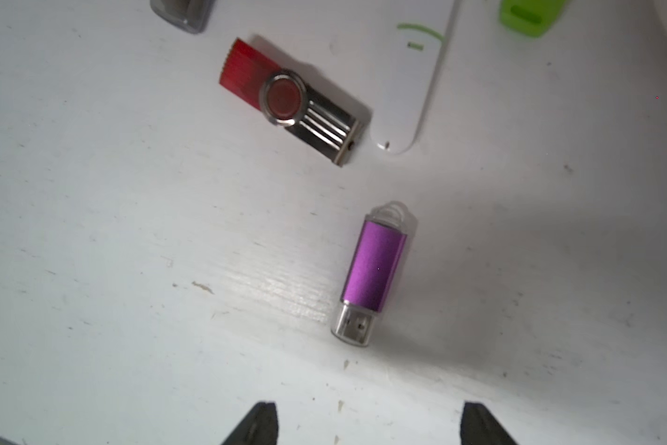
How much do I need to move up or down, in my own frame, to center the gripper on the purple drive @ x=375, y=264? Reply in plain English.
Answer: Roughly 2.8cm up.
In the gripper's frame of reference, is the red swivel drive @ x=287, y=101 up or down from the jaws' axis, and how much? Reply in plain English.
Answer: The red swivel drive @ x=287, y=101 is 7.9cm up.
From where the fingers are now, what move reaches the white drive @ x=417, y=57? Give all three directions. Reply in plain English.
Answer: Go 1.9cm right, 9.2cm up and 6.2cm forward.
